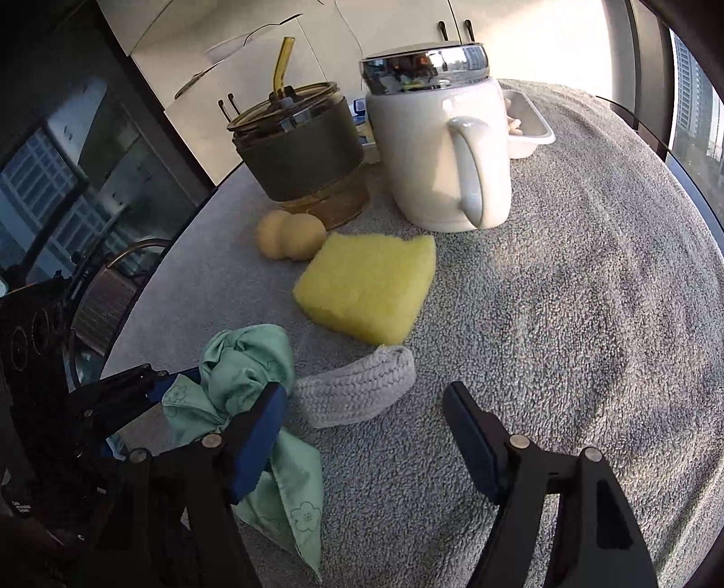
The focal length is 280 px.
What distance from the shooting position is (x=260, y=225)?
19.8 cm

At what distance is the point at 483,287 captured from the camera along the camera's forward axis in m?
0.146

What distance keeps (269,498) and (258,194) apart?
33.1 centimetres

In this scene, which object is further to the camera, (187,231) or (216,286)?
(187,231)

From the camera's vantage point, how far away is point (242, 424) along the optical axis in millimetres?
82

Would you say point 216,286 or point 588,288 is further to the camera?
point 216,286

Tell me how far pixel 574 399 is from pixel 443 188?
13.3 cm

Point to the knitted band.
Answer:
(357, 389)

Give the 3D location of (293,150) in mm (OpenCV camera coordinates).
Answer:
(-43, -92, 157)

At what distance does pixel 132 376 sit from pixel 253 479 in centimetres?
14.0

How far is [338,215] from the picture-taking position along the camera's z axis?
212 millimetres

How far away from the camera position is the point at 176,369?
0.627 ft

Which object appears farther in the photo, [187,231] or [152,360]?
[187,231]

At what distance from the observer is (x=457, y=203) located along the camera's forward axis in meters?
0.155

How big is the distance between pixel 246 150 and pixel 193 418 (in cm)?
16.8

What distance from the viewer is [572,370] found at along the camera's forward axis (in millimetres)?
102

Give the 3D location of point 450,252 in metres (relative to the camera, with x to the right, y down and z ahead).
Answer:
(0.056, -0.027, 0.168)

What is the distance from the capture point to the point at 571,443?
83 mm
